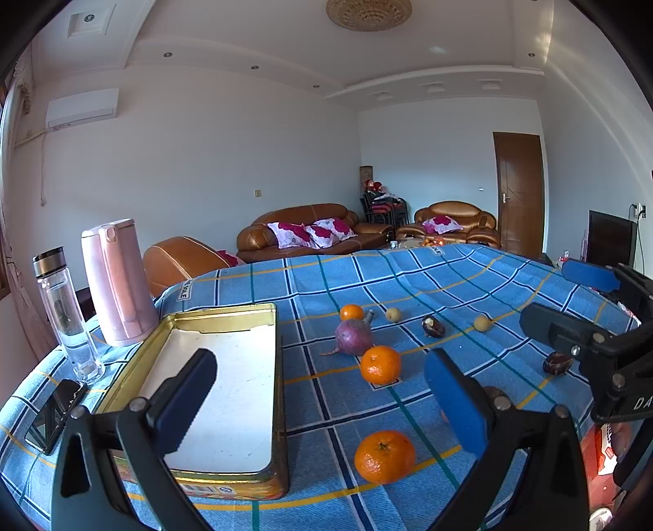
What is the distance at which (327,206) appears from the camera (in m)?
3.554

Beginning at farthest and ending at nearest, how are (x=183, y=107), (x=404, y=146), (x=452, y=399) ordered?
1. (x=404, y=146)
2. (x=183, y=107)
3. (x=452, y=399)

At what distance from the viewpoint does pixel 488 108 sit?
2691mm

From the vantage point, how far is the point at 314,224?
3.103 meters

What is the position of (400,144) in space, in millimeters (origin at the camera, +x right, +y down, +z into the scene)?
(1478, -2452, 3910)

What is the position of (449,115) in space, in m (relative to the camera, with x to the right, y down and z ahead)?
(2.244, -2.812, 3.176)

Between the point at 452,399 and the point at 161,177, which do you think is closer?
the point at 452,399

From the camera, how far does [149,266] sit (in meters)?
1.483

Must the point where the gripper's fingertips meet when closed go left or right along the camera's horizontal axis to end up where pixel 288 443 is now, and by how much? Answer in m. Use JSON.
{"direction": "left", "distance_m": 0.028}

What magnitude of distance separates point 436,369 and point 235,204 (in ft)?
9.687

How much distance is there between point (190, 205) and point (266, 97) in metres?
1.845

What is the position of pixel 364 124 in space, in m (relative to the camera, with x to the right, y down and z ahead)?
(0.887, -3.039, 4.180)

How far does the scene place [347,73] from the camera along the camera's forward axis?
8.911 feet

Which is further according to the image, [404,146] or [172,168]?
[404,146]

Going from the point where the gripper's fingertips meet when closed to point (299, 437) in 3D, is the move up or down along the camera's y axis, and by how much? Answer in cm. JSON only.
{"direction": "down", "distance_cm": 11.4}

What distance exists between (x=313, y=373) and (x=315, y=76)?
3917 millimetres

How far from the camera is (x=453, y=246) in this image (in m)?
0.612

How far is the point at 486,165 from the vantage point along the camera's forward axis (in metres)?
3.123

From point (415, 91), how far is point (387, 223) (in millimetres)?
2422

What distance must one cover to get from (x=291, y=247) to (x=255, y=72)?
2.453 metres

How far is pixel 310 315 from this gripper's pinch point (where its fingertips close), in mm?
313

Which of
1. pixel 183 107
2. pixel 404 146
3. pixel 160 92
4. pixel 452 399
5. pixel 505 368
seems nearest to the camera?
pixel 452 399

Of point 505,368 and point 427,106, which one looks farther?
point 427,106

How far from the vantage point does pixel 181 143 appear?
2048mm

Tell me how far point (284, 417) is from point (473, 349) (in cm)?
25.9

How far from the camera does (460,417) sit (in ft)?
0.226

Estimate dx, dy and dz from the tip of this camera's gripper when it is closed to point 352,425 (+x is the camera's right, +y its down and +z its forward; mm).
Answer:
(32, 105, 78)
